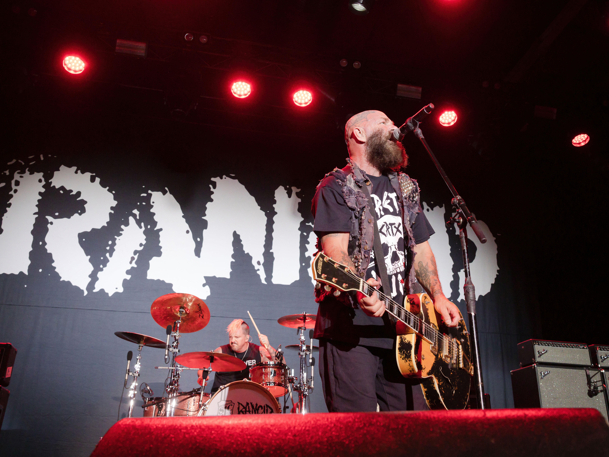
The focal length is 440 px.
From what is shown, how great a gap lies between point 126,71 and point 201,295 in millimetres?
3429

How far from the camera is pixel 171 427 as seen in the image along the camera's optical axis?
0.62 metres

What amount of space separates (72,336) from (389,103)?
17.7 ft

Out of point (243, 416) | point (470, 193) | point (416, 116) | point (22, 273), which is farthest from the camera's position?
point (470, 193)

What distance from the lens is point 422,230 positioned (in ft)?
8.43

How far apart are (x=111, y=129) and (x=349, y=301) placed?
19.0 ft

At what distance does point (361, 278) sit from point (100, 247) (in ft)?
16.6

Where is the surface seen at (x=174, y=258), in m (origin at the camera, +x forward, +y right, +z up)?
(6.10, -1.80, -0.41)

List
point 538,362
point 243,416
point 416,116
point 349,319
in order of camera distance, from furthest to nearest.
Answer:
point 538,362 > point 416,116 > point 349,319 > point 243,416

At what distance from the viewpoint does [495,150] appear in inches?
262

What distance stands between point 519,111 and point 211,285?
5108 mm

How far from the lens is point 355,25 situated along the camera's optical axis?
593 cm

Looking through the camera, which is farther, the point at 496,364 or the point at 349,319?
the point at 496,364

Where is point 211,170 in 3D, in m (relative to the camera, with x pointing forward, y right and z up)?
(6.63, -1.39, 0.87)

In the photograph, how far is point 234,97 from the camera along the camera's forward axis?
20.4 ft

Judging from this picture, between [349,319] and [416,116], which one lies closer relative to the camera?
[349,319]

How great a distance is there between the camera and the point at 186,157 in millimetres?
6624

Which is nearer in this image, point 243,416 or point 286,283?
point 243,416

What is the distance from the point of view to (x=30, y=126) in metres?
6.34

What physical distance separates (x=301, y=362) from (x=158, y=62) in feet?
14.9

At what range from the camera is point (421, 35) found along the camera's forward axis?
20.2ft

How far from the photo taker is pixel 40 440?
5140 mm

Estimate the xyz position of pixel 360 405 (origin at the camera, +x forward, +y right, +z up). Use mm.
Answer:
(1844, 233, -741)
